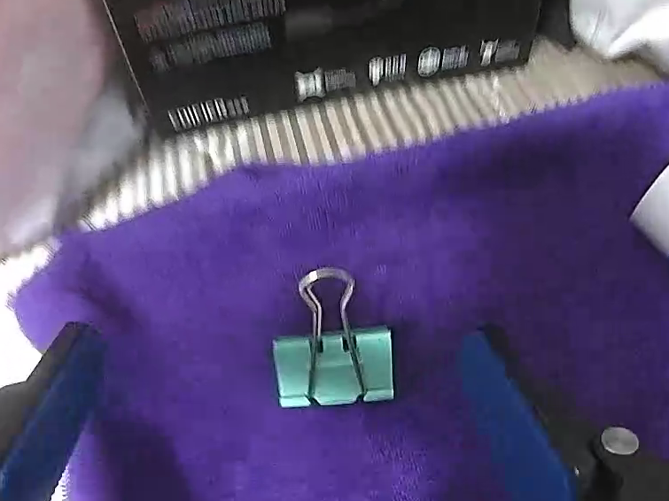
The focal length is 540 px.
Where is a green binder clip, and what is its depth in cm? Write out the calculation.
Pixel: (344, 367)
Edge pixels: (277, 339), (391, 333)
Apparent span = sqrt((391 - 277)**2 + (339 - 333)**2) = 114 px
Actual span ~ 3.9 cm
Distance from the camera = focal length * actual span / apparent span = 540 * 3.9 / 114 = 18.5 cm
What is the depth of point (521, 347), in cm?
18.9
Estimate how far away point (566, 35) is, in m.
0.29
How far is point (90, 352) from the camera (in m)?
0.10
